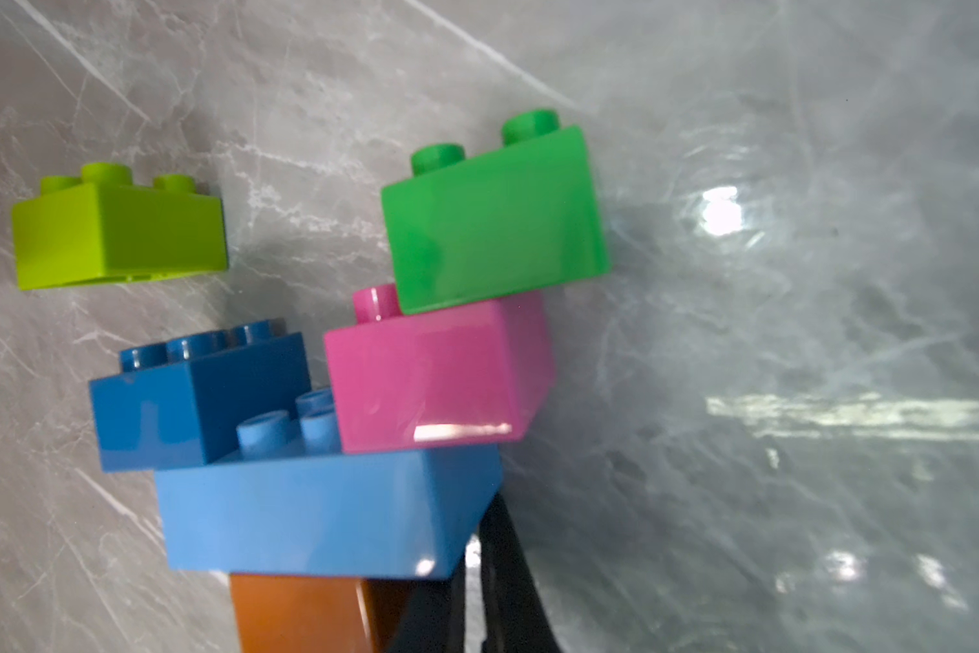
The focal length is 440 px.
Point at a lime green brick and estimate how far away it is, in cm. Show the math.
Pixel: (101, 231)
Edge pixels: (113, 163), (122, 282)
Size in pixels = √((122 - 113)² + (282 - 163)²) = 119 px
Actual size ≈ 2.6 cm
Distance = focal length × actual size / size in pixels = 440 × 2.6 / 119 = 9.6 cm
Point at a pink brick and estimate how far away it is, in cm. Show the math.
Pixel: (446, 377)
Edge pixels: (436, 311), (446, 444)
Size in pixels = √((446 - 436)² + (444 - 311)²) = 133 px
Actual size ≈ 1.9 cm
Distance = focal length × actual size / size in pixels = 440 × 1.9 / 133 = 6.3 cm
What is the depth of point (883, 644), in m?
0.07
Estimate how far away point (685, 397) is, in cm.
8.4
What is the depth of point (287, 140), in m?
0.11
